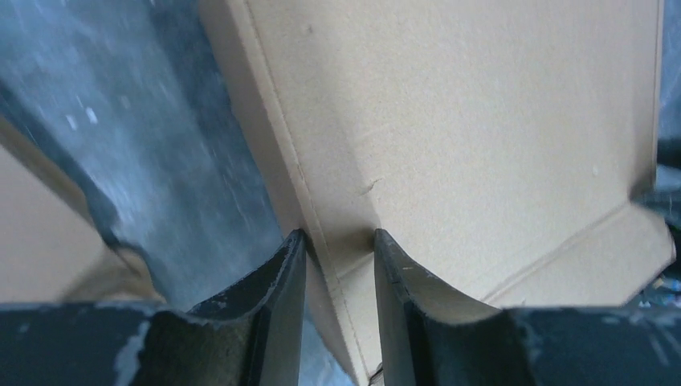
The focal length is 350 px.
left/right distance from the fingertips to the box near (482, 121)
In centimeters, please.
right by 6.6 cm
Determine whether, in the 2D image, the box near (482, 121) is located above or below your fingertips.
above
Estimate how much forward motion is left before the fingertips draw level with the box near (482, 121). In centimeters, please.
4.8 cm
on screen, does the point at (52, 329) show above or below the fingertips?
below
